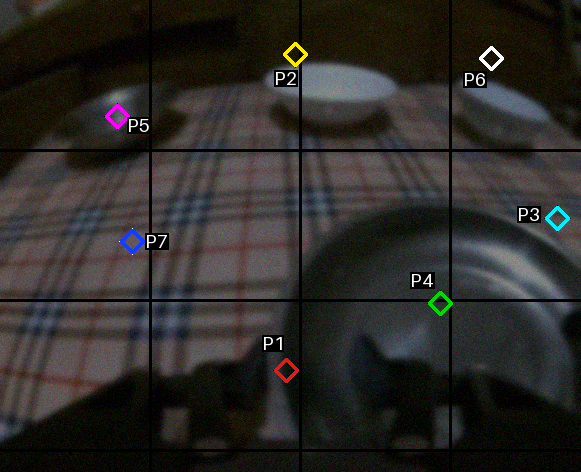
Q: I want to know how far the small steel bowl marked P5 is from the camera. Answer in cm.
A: 39.4
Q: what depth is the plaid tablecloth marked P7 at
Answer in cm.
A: 24.5
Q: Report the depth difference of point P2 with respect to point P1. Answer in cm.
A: 48.3
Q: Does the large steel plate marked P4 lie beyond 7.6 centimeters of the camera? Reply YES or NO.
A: YES
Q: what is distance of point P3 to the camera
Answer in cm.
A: 25.5
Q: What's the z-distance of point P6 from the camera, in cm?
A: 58.7
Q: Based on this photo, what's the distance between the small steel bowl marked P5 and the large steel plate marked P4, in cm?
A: 43.6
